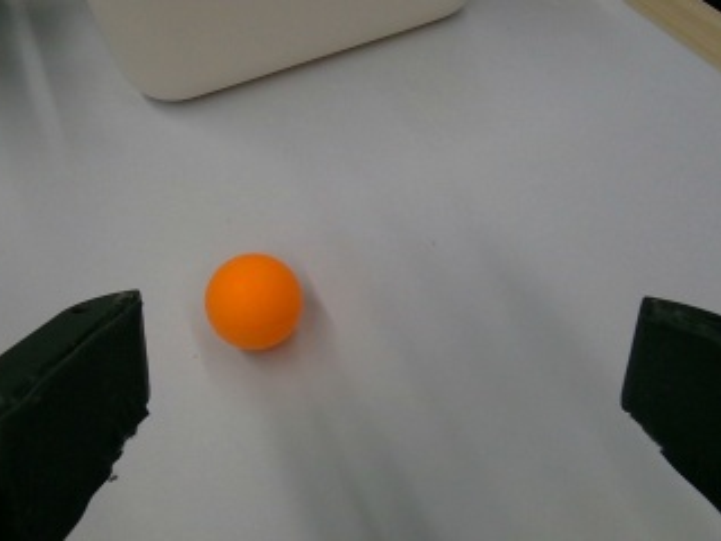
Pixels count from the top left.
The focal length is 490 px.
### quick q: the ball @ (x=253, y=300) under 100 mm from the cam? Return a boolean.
false

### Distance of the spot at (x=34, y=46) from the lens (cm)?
30.8 cm

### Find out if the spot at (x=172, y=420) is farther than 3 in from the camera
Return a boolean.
true

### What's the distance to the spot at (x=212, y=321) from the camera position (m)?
0.193 m

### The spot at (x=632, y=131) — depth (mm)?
294 mm

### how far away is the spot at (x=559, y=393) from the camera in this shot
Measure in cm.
21.0 cm

